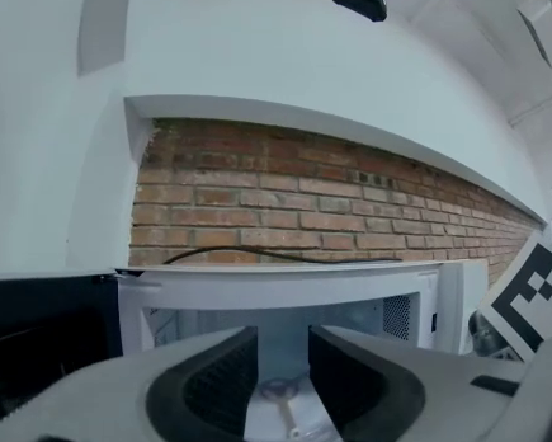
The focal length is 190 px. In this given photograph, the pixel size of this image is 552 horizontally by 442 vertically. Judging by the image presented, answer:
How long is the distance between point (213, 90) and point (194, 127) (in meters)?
0.16

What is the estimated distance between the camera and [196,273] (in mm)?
139

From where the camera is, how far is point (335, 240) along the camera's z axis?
58.1cm

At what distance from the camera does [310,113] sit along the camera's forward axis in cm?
50.3

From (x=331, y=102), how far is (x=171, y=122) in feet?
1.63

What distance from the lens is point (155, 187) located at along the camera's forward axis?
1.626 feet

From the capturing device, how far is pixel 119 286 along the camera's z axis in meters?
0.12

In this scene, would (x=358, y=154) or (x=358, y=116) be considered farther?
(x=358, y=154)

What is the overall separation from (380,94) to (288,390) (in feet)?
2.91

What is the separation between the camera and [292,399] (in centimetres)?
22.9

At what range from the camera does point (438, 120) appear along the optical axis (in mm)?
664

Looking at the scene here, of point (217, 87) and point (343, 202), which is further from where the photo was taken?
point (343, 202)

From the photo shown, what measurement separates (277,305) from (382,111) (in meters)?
0.71

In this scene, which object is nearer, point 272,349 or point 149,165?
point 272,349

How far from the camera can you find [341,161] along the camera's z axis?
655 millimetres

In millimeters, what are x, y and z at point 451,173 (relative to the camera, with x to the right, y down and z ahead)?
(882, -258, 755)

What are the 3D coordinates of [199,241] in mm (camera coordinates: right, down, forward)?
(-204, 54, 492)

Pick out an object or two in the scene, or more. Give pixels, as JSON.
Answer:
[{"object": "turntable plate", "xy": [286, 424]}]
